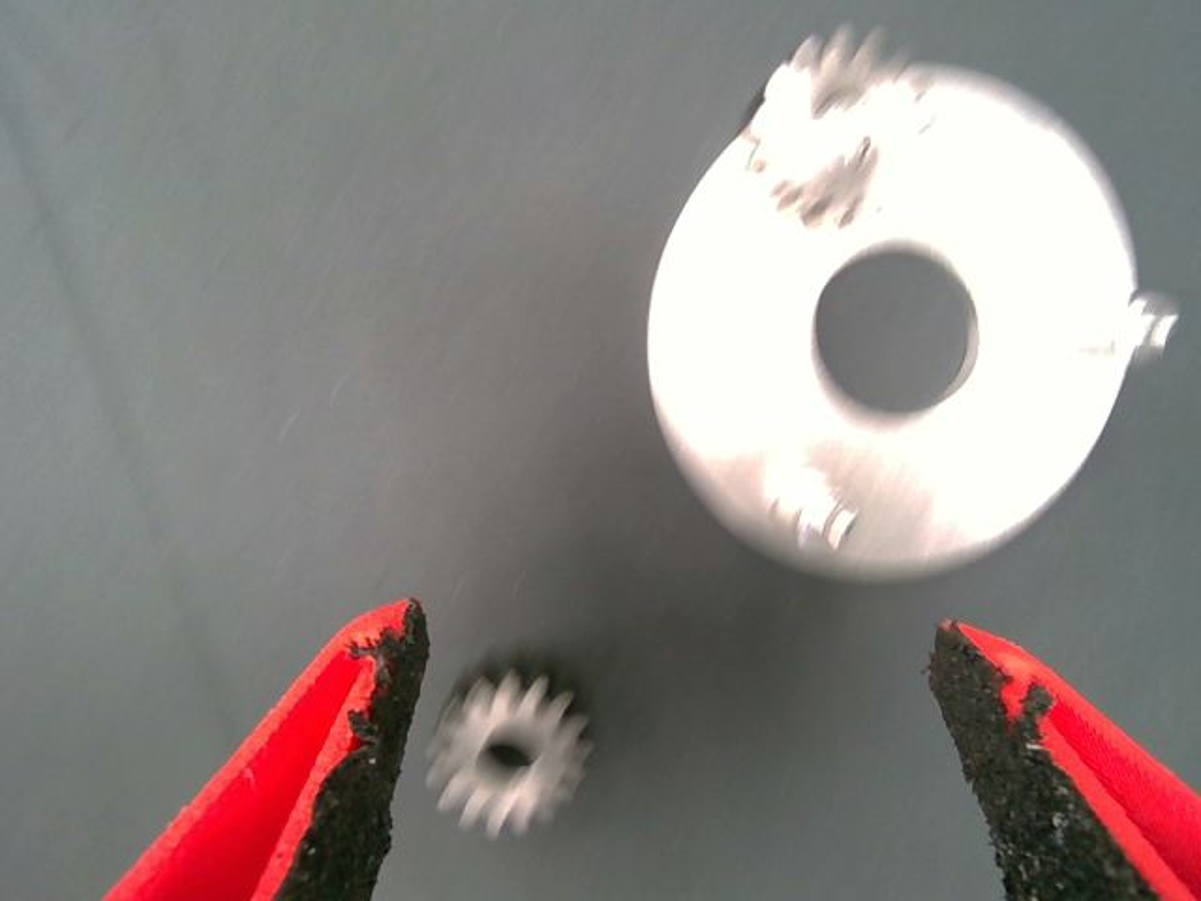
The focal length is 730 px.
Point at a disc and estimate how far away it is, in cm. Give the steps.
Position in the image: (730, 395)
Edge pixels: (746, 539), (1037, 106)
Span in the image = sqrt((1037 - 746)^2 + (539 - 106)^2) = 522 px
Actual span ≈ 14.2 cm
Depth = focal length * actual span / span in the image = 730 * 14.2 / 522 = 19.9 cm
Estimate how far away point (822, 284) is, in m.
0.199
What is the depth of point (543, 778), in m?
0.208
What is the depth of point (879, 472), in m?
0.208
